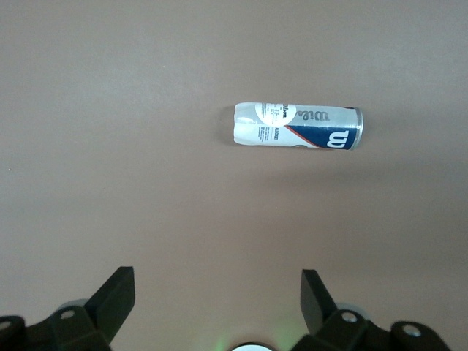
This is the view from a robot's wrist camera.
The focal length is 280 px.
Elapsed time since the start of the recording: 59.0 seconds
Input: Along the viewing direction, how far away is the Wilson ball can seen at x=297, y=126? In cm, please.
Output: 47.1 centimeters.
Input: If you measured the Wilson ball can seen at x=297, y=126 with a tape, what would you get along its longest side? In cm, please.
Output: Somewhere around 21.7 centimeters.
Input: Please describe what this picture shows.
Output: The picture shows a white and blue cylindrical container lying on its side on a plain, light-coloured surface, with black gripper parts visible along the bottom edge.
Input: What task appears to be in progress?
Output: Possibly approaching an object to grasp it
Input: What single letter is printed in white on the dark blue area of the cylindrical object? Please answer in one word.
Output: W
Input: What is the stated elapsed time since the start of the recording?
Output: The stated elapsed time is 59.0 seconds.
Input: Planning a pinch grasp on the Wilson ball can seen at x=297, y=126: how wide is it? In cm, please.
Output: About 7.1 centimeters, judging by the image.
